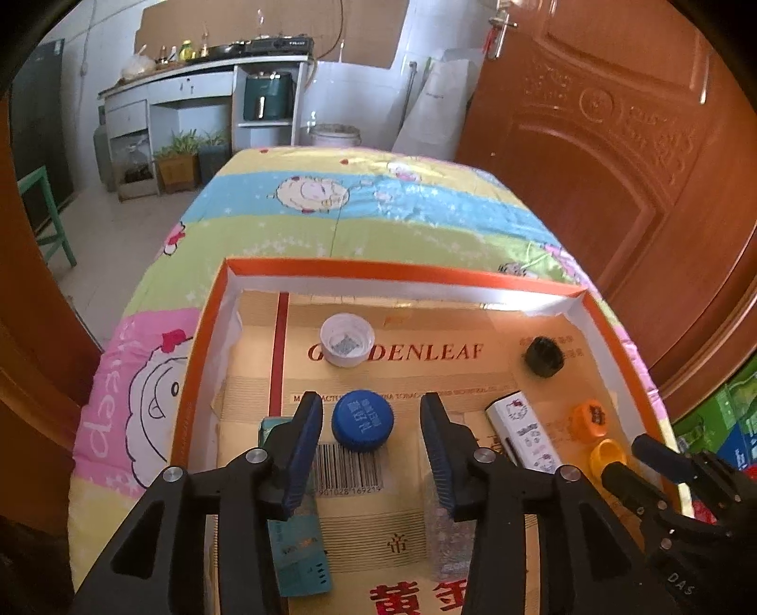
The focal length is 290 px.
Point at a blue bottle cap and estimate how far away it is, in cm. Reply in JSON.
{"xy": [361, 420], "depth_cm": 13.0}
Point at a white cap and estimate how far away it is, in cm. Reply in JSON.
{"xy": [346, 341], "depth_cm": 16.2}
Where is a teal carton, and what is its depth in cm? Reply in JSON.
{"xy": [296, 543], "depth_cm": 8.6}
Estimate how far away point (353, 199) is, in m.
0.306
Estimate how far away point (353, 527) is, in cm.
10.5
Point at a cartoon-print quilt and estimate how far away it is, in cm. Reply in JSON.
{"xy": [330, 203], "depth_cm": 29.4}
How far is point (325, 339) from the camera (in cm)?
15.9
